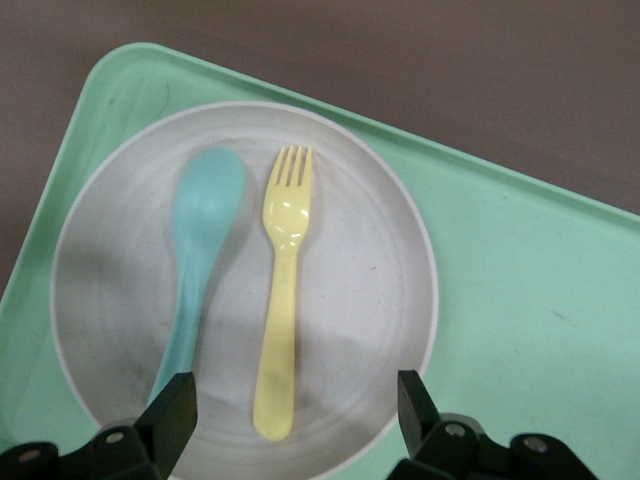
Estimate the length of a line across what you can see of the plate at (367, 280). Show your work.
True size ≈ 19.5 cm
Opposite edges: (51, 291), (437, 291)
Apparent size = 437 - 51 = 386 px
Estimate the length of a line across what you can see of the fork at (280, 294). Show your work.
True size ≈ 15.8 cm
Opposite edges: (272, 440), (290, 146)
Apparent size = √((290 - 272)² + (440 - 146)²) = 295 px
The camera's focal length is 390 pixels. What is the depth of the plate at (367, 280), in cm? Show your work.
Depth = focal length · true size / apparent size = 390 · 19.5 / 386 = 19.7 cm
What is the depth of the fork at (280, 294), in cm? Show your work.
Depth = focal length · true size / apparent size = 390 · 15.8 / 295 = 20.9 cm
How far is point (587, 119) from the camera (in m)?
0.216
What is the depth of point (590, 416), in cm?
20.7
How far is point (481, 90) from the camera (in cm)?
22.0
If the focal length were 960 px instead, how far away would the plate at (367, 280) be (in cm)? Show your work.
Depth = focal length · true size / apparent size = 960 · 19.5 / 386 = 48.5 cm
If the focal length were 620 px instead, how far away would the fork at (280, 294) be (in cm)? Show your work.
Depth = focal length · true size / apparent size = 620 · 15.8 / 295 = 33.2 cm
